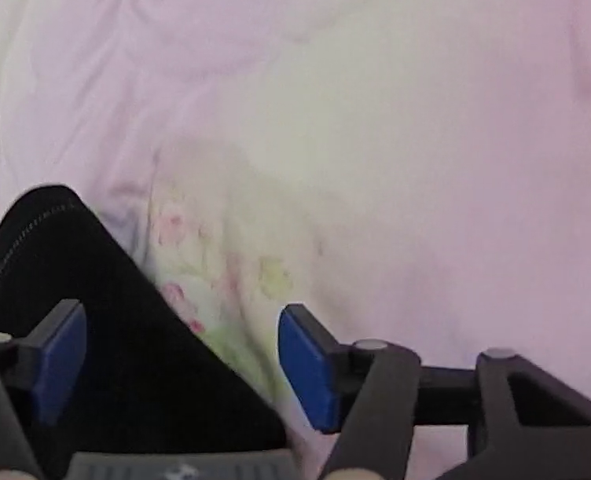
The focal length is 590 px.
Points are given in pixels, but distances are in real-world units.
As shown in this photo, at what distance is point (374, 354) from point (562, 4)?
0.177 meters

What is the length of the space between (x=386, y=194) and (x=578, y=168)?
0.259 feet

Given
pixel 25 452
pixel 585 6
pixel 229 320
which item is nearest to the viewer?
pixel 25 452

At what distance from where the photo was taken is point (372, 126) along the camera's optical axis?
0.819 feet

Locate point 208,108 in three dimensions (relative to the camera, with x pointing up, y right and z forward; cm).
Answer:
(7.0, -4.6, 30.9)

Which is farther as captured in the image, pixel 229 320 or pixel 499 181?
pixel 229 320

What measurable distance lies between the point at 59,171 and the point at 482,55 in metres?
0.294

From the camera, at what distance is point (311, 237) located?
0.256m

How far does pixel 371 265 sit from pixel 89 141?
226 mm

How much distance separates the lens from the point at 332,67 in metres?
0.270

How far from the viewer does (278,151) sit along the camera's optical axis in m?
0.277

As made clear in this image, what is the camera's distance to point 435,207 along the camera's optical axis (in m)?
0.226

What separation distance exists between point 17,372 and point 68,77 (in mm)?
368

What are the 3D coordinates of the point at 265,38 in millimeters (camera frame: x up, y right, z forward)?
(105, -14, 298)

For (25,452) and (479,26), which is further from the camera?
(479,26)

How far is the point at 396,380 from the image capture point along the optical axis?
0.297 feet

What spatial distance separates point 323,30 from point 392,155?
80 mm

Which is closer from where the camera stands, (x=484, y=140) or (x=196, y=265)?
(x=484, y=140)

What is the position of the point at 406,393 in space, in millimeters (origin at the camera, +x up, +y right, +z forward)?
(-23, 17, 86)

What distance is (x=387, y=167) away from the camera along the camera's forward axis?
0.241m

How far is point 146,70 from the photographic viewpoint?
0.347 meters

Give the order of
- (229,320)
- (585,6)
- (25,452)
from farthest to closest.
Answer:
(229,320), (585,6), (25,452)

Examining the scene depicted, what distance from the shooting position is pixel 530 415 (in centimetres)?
8.6
